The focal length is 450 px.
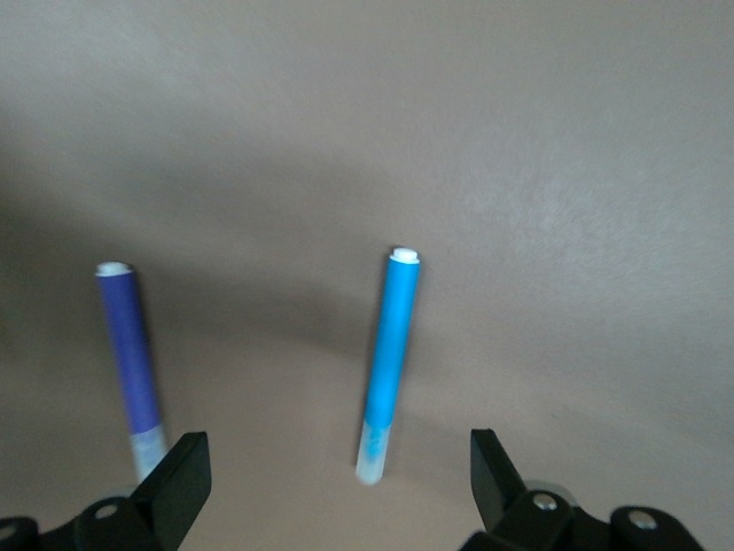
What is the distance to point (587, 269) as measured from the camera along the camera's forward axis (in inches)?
9.06

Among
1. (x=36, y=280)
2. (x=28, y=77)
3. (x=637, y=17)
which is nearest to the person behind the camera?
(x=637, y=17)

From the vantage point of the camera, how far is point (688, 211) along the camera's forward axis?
0.22 m

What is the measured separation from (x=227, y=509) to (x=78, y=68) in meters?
0.26

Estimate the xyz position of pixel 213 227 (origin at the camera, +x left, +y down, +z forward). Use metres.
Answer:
(0.084, -0.027, 0.238)

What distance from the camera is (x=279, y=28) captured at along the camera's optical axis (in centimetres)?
21.7

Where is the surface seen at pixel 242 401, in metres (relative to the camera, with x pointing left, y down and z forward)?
(0.074, 0.072, 0.257)

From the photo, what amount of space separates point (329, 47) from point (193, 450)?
0.618ft

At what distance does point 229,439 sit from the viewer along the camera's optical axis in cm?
26.2

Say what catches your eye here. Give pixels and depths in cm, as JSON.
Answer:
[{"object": "dark purple marker", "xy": [130, 363], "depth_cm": 24.0}]

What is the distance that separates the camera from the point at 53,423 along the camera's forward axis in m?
0.27

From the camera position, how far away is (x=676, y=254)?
0.741ft

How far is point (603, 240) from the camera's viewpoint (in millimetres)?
227

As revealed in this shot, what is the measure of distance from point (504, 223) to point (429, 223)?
0.125 feet

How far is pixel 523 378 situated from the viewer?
0.24 metres

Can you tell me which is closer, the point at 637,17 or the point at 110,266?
the point at 637,17

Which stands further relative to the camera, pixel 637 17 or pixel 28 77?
pixel 28 77

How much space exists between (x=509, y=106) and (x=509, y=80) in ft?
0.04
